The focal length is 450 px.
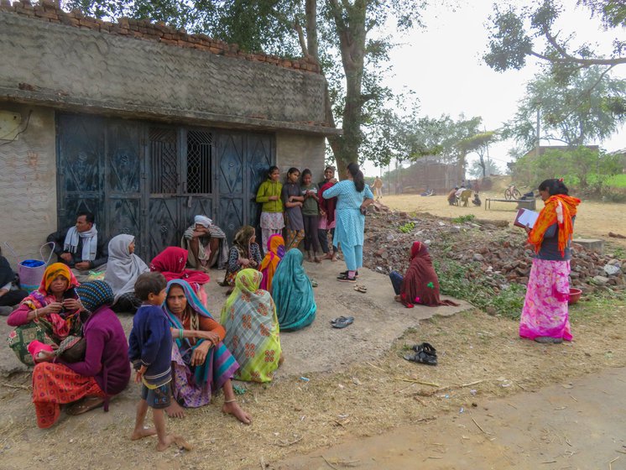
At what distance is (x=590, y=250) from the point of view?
905 centimetres

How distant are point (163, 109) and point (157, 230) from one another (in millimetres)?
1825

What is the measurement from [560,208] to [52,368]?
486 cm

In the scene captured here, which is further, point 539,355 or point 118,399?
point 539,355

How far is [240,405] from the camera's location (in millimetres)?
3406

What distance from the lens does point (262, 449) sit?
9.37ft

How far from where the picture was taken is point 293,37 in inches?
506

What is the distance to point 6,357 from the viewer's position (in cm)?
400

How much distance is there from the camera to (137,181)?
21.8 ft

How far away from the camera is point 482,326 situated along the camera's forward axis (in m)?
5.48

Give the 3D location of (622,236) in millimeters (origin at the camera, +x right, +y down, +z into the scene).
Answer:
(8404, 34, 12094)

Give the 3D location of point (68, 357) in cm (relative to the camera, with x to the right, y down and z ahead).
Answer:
(-168, 84, 305)

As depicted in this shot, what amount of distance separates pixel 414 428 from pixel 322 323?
218 cm

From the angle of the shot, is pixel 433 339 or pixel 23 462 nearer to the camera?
pixel 23 462

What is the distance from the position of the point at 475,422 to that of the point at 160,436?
7.23 feet

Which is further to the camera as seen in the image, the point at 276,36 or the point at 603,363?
the point at 276,36

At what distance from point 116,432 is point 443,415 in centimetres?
234

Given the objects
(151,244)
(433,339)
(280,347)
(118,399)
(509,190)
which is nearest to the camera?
(118,399)

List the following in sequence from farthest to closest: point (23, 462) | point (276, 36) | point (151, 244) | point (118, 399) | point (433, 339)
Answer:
1. point (276, 36)
2. point (151, 244)
3. point (433, 339)
4. point (118, 399)
5. point (23, 462)

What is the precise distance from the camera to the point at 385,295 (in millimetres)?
6426

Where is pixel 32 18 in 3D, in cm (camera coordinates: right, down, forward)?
(-356, -274, 564)

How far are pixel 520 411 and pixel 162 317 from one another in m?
2.78

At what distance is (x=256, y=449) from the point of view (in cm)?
286
